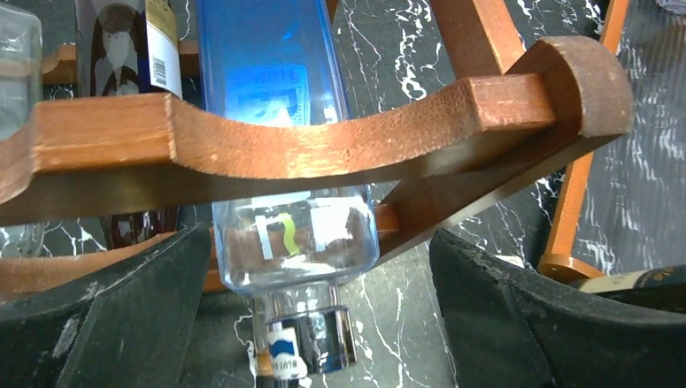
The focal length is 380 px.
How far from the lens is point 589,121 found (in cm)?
9.1

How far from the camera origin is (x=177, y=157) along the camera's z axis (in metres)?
0.076

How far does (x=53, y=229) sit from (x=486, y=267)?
33.2 centimetres

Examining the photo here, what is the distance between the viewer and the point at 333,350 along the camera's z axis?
0.143 meters

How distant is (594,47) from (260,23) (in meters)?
0.130

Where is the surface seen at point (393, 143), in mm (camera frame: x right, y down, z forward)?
(13, -13, 102)

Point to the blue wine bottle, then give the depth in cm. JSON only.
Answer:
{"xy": [265, 81], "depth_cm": 16.2}

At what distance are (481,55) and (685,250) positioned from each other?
0.451 meters

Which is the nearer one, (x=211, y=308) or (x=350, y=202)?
(x=350, y=202)

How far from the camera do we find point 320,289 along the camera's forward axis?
14.7cm

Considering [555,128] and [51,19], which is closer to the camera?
[555,128]

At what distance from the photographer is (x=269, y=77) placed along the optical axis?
0.534ft

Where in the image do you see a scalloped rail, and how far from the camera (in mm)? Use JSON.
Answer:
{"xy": [246, 148], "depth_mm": 93}

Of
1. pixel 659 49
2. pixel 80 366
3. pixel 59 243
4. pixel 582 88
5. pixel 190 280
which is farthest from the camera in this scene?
pixel 659 49

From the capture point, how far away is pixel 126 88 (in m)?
0.265

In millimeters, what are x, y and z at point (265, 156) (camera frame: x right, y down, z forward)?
(-20, -9, 95)

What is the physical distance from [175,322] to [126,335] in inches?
1.17

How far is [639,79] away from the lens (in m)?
0.492

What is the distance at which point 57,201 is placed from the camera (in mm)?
83
